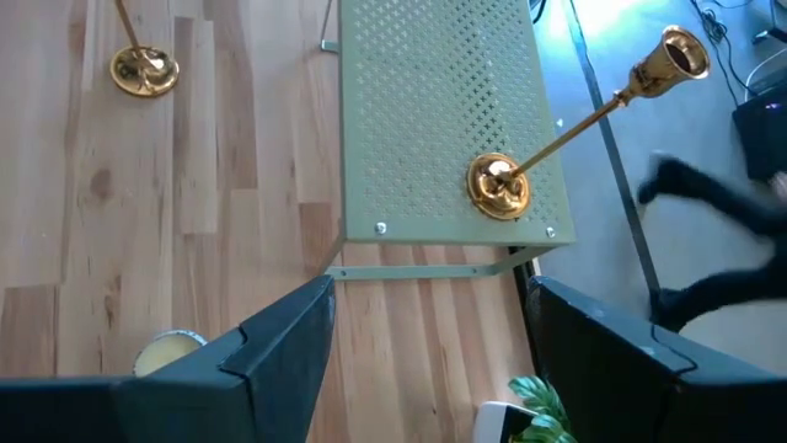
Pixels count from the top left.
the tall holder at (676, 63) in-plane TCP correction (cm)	right 13.6, then up 6.1
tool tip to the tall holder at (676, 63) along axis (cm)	13.2
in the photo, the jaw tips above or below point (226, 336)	above
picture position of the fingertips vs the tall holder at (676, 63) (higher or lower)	lower
